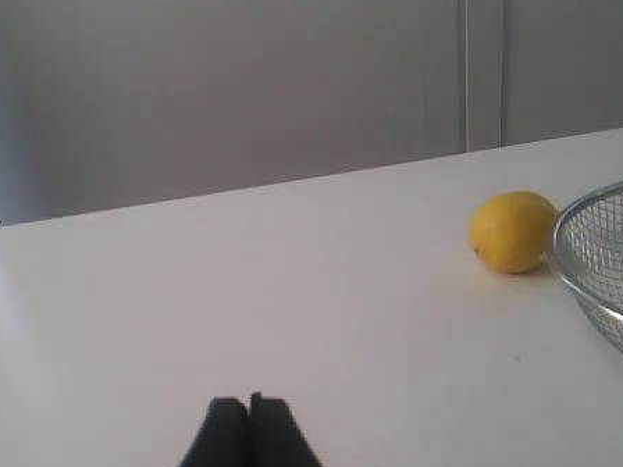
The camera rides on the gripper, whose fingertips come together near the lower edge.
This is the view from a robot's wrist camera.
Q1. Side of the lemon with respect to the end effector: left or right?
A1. Right

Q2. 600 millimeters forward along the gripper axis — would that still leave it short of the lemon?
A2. No

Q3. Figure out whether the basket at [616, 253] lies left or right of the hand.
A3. Right

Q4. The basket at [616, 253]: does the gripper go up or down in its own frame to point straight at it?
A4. Down

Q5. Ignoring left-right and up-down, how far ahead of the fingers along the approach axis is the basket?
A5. Approximately 349 millimeters

